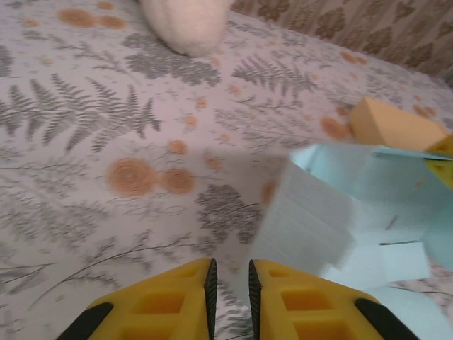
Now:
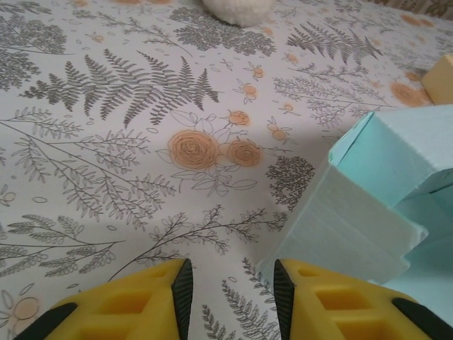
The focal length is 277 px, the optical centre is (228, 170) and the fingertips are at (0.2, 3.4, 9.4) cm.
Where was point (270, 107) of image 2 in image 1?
[208, 137]
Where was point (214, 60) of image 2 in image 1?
[160, 89]
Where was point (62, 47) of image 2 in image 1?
[9, 69]
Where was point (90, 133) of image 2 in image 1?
[30, 159]
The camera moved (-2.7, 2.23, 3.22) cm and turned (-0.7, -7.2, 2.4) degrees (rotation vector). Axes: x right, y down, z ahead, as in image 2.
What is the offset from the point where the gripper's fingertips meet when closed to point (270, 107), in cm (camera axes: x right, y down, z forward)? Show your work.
Match in image 1: (208, 137)
Lens distortion: small
With the camera's turn undone = (208, 137) rotated by (0.7, 7.2, -2.4) degrees = (241, 134)
Shift in x = 241 − 270 = -29 px
Pixels from centre = 241 − 228 = 13 px
Depth = (focal length × move right − pixels from centre × move ahead) ÷ shift = (277 × (-2.7) − 13 × 3.22) ÷ (-29) = (-747.9 − 41.86) ÷ (-29) = -789.76 ÷ (-29) = 27.2 cm
Right of the camera = (x − centre x) × depth ÷ focal length = (270 − 228) × 27.2 ÷ 277 = 4.1 cm
Down from the camera = (y − centre y) × depth ÷ focal length = (107 − 170) × 27.2 ÷ 277 = -6.2 cm
From the fingertips = (right, down, depth) − fingertips = (4.1, -6.2, 27.2) − (0.2, 3.4, 9.4) = (3.9, -9.6, 17.8) cm
Between the fingers? no
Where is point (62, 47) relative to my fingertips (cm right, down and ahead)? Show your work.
Match in image 1: (9, 69)
Lens distortion: small
With the camera's turn undone = (9, 69) rotated by (0.7, 7.2, -2.4) degrees = (56, 82)
Shift in y = 82 − 47 = 35 px
Pixels from centre = 82 − 170 = -88 px
Depth = (focal length × move down − pixels from centre × move ahead) ÷ shift = (277 × 2.23 − (-88) × 3.22) ÷ 35 = (617.71 − (-283.36)) ÷ 35 = 901.07 ÷ 35 = 25.7 cm
Right of the camera ≈ -15.7 cm
Down from the camera ≈ -11.6 cm
From the fingertips = (right, down, depth) − fingertips = (-15.7, -11.6, 25.7) − (0.2, 3.4, 9.4) = (-15.9, -15.0, 16.3) cm
Between the fingers? no
